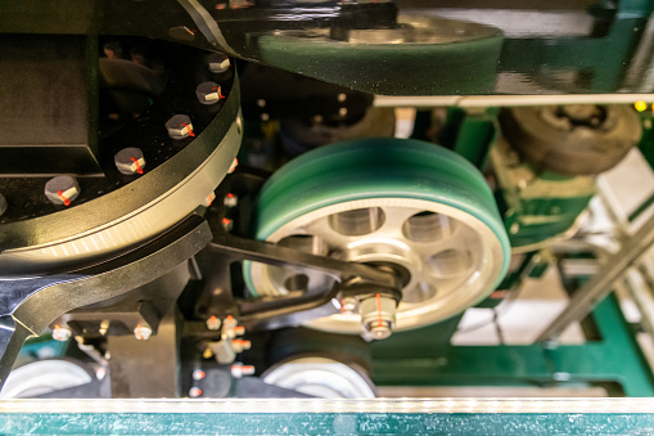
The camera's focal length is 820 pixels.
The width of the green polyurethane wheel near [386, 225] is 29.6 cm.
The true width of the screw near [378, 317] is 3.9 cm.
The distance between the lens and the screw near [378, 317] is 95.7 cm.
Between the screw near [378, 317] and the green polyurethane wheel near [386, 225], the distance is 11.2 cm.
